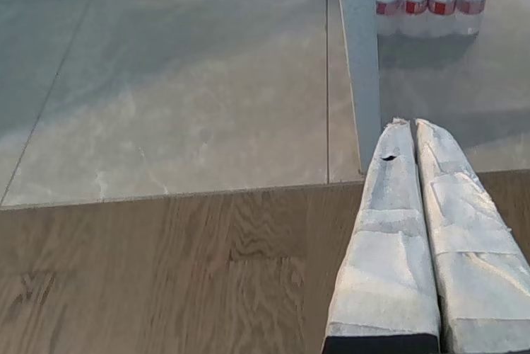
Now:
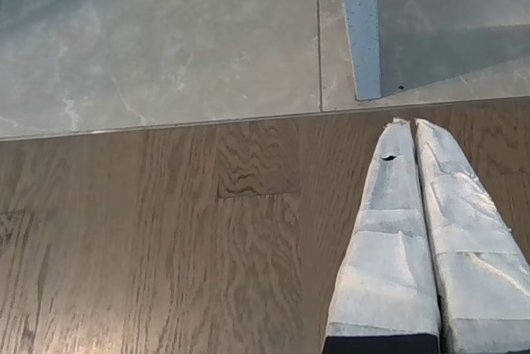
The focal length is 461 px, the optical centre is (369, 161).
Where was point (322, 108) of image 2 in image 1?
[329, 180]
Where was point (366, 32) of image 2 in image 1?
[369, 108]
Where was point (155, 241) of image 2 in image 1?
[167, 301]
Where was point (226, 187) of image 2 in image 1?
[238, 250]
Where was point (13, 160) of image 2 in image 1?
[43, 224]
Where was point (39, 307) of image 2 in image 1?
out of view
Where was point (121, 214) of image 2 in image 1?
[138, 275]
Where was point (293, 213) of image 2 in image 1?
[299, 275]
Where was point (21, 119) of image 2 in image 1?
[55, 188]
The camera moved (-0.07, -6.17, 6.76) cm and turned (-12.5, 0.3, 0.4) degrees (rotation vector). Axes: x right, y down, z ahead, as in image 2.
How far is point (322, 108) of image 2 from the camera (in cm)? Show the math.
In image 1: (329, 180)
Lens distortion: small
Corrected for the turn = (329, 180) rotated by (12.5, -0.3, -0.4) degrees = (326, 79)
Parallax in y = 79 − 108 = -29 px
Pixels from centre = 79 − 161 = -82 px
Depth = (focal length × move down − pixels from centre × move ahead) / parallax = (461 × (-6.17) − (-82) × 6.76) / (-29) = (-2844.37 − (-554.32)) / (-29) = -2290.05 / (-29) = 79.0 cm
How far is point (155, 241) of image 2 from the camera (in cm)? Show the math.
In image 1: (167, 301)
Lens distortion: small
Corrected for the turn = (167, 301) rotated by (12.5, -0.3, -0.4) degrees = (173, 198)
Parallax in y = 198 − 241 = -43 px
Pixels from centre = 198 − 161 = 37 px
Depth = (focal length × move down − pixels from centre × move ahead) / parallax = (461 × (-6.17) − 37 × 6.76) / (-43) = (-2844.37 − 250.12) / (-43) = -3094.49 / (-43) = 72.0 cm
